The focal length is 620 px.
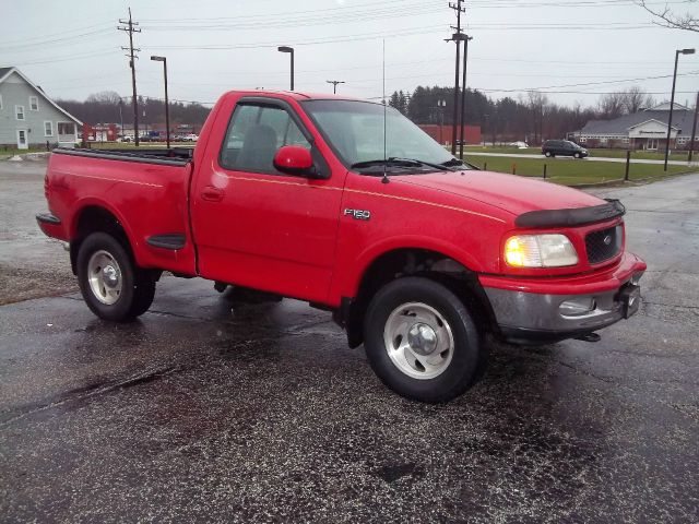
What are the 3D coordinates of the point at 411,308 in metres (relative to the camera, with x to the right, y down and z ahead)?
(0.40, 0.30, 4.00)

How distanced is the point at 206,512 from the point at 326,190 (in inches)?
85.1

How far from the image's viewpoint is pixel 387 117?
206 inches

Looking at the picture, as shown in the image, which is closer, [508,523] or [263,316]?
[508,523]

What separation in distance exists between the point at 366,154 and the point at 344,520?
256 centimetres

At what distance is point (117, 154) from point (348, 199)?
2755mm

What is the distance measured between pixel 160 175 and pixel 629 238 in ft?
29.1

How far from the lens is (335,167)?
165 inches

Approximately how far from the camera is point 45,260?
8.94m

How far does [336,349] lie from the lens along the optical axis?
16.9 feet

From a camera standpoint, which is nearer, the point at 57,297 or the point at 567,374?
the point at 567,374

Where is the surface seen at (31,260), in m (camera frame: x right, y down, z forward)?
(-4.55, -0.02, 8.91)

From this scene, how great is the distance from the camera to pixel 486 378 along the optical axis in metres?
4.54

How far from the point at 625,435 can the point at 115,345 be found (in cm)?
389

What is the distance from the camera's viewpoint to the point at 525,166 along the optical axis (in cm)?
3909

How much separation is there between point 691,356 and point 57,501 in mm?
4630

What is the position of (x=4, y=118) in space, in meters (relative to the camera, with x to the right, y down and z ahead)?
(-34.36, -14.32, 62.19)

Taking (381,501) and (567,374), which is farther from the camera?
(567,374)

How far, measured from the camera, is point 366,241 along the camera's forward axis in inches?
158

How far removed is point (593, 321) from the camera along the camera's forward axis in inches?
144

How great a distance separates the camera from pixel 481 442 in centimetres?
352

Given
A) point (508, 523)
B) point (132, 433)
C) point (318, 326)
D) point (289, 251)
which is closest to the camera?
point (508, 523)

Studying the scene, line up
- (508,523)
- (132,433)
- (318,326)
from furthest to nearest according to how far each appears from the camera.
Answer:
(318,326) > (132,433) > (508,523)
